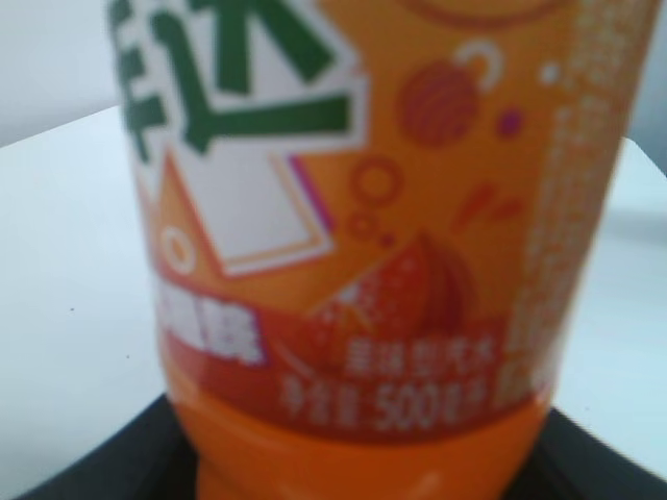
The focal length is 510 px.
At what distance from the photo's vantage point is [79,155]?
53.0cm

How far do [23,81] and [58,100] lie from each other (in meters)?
0.043

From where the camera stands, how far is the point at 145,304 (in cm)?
34.4

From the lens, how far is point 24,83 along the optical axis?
56.8 cm

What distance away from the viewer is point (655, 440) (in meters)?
0.270

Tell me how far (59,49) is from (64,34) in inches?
0.66

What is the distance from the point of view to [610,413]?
0.285 metres

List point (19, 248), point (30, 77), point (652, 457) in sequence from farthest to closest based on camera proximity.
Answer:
1. point (30, 77)
2. point (19, 248)
3. point (652, 457)

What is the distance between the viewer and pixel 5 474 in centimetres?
23.8

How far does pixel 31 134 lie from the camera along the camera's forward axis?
1.948 ft

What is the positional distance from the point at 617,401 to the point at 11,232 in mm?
439

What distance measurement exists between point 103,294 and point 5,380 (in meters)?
0.081

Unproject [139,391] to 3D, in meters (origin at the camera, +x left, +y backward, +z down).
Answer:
(0.107, -0.285, 0.087)

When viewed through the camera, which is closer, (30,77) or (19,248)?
(19,248)

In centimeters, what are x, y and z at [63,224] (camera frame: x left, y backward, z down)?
(22.0, -42.1, -0.7)

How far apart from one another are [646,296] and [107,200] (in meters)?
0.437

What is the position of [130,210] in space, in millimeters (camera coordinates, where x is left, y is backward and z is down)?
(174, -441, -19)

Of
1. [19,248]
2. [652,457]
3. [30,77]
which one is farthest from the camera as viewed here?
[30,77]

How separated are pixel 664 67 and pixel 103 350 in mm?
680

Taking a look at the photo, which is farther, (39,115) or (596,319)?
(39,115)

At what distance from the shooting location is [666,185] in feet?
1.713

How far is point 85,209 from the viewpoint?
1.445 ft

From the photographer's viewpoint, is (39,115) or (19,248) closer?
(19,248)
